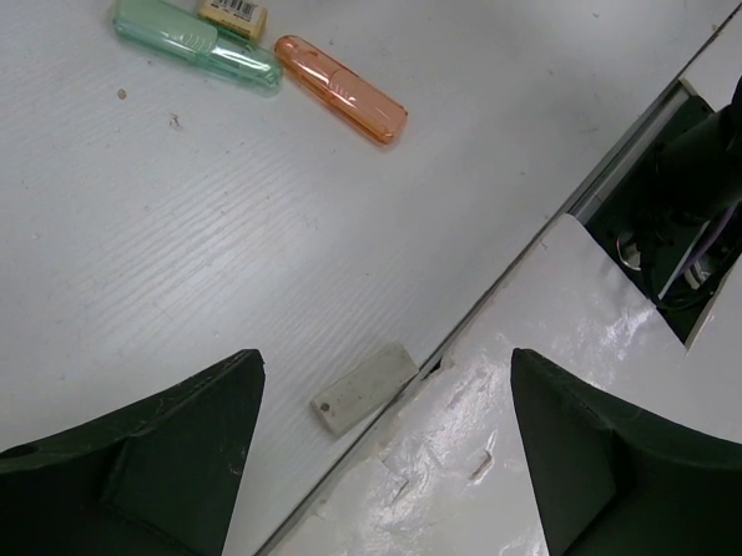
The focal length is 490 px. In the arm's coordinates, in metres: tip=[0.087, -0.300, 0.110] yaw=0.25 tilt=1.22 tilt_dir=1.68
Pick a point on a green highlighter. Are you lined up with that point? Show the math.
Green highlighter: at (156, 24)
Going straight down, the gripper lands at: (319, 396)
Gap right in the image ≈ -0.096 m
Gap up in the image ≈ 0.182 m
Image right, in the arm's axes = (cos(yaw), sin(yaw)) = (cos(0.25), sin(0.25)) = (0.969, 0.247)
Image up, in the arm's axes = (-sin(yaw), cos(yaw)) = (-0.247, 0.969)
Move = gap right × image right + gap up × image up = -0.096 × (0.969, 0.247) + 0.182 × (-0.247, 0.969) = (-0.138, 0.153) m
Target = tip + move = (0.087, -0.300) + (-0.138, 0.153) = (-0.051, -0.147) m
Length of the move = √((-0.138)² + 0.153²) = 0.206 m
Lined up (within 0.02 m)? 0.206 ≥ 0.02, so no
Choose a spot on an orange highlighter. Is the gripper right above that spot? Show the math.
Orange highlighter: at (378, 117)
Going straight down, the gripper lands at: (319, 396)
Gap right in the image ≈ 0.024 m
Gap up in the image ≈ 0.160 m
Image right, in the arm's axes = (cos(yaw), sin(yaw)) = (cos(0.25), sin(0.25)) = (0.969, 0.247)
Image up, in the arm's axes = (-sin(yaw), cos(yaw)) = (-0.247, 0.969)
Move = gap right × image right + gap up × image up = 0.024 × (0.969, 0.247) + 0.160 × (-0.247, 0.969) = (-0.016, 0.161) m
Target = tip + move = (0.087, -0.300) + (-0.016, 0.161) = (0.071, -0.139) m
Length of the move = √((-0.016)² + 0.161²) = 0.162 m
Lined up (within 0.02 m)? 0.162 ≥ 0.02, so no
